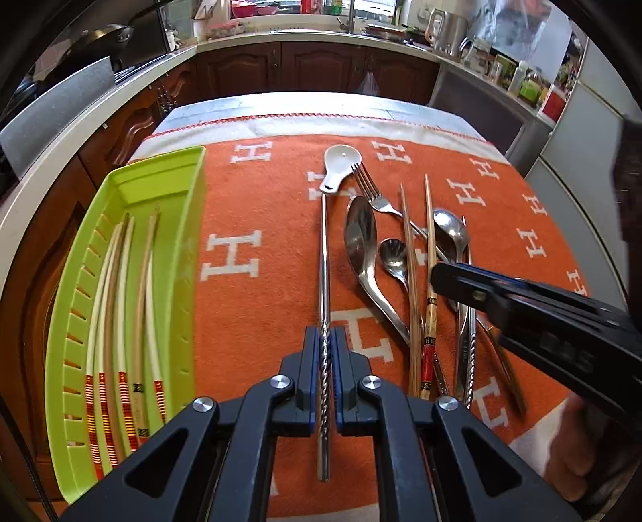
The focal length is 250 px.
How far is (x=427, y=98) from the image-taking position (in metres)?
0.94

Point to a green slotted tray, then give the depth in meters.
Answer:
(120, 188), 0.189 meters

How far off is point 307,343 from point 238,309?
79 mm

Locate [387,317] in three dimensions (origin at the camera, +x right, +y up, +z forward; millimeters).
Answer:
(48, -32, 169)

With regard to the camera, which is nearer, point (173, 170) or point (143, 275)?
point (143, 275)

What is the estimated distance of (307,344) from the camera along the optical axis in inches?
4.04

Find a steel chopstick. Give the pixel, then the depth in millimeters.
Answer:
(323,257), 179 millimeters

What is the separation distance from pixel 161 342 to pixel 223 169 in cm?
19.1

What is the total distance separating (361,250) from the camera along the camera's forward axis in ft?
0.58

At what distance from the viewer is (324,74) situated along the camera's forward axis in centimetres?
81.8

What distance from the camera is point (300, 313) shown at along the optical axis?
0.17m

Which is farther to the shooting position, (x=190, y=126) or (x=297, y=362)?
(x=190, y=126)

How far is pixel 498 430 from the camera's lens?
0.12m

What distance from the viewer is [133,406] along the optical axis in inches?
4.48

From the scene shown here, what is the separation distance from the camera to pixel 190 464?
0.131ft

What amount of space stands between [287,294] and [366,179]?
0.469ft

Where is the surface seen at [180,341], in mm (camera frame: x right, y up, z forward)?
(-80, -40, 122)

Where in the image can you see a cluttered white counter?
(280,34)

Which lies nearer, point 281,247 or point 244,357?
point 244,357

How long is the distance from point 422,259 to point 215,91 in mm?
1111
